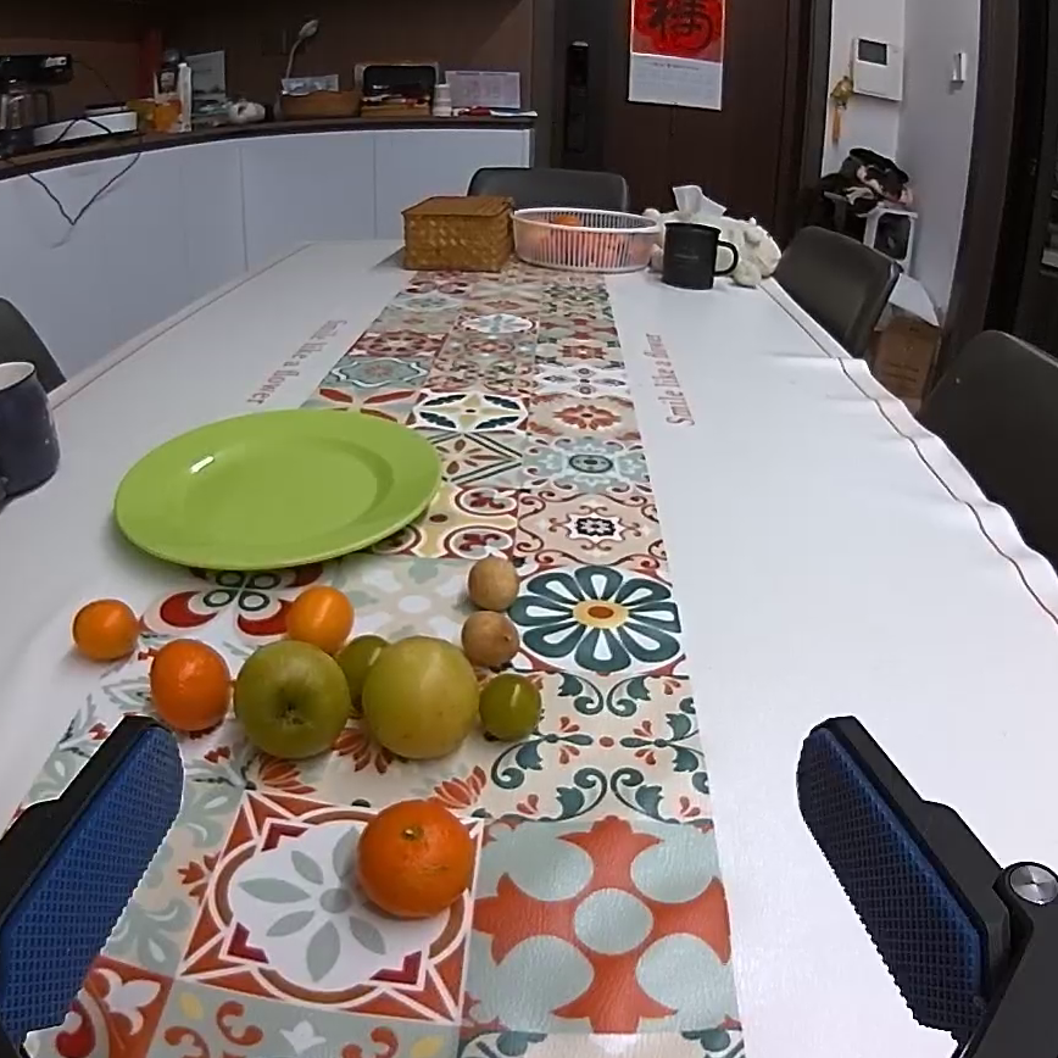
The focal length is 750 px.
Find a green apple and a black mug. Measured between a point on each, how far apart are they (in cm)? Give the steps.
Green apple: pixel (291, 699), depth ≈ 28.2 cm
Black mug: pixel (694, 255), depth ≈ 107.8 cm
Offset across the image ≈ 59.4 cm
Depth offset = 107.8 - 28.2 = 79.6 cm
Total distance = √(offset across the image² + depth offset²) = √(59.4² + 79.6²) = 99.3 cm
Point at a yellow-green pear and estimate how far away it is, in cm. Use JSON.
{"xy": [419, 696], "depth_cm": 28.7}
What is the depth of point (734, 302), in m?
1.03
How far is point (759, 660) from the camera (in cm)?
36.1
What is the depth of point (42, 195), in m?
1.19
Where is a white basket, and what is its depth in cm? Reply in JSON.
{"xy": [586, 233], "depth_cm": 112.0}
